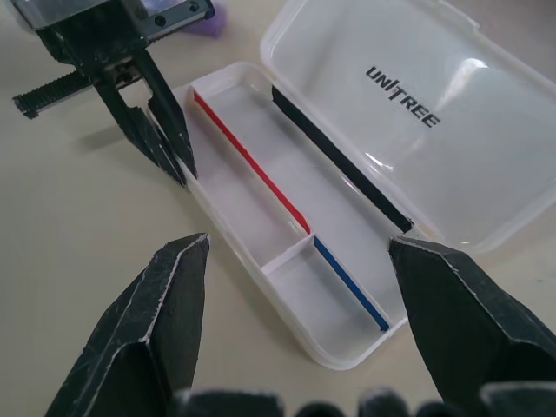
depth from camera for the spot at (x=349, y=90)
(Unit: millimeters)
222 millimeters, roughly.

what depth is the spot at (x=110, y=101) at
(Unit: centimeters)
Depth: 18.8 centimeters.

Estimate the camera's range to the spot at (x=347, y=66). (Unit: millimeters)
The camera is 220 millimeters from the spot at (x=347, y=66).

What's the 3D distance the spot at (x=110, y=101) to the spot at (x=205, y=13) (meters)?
My estimate is 0.072 meters.

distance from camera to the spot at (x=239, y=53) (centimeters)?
27.6 centimeters, roughly.

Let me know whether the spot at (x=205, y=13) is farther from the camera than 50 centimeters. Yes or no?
No.

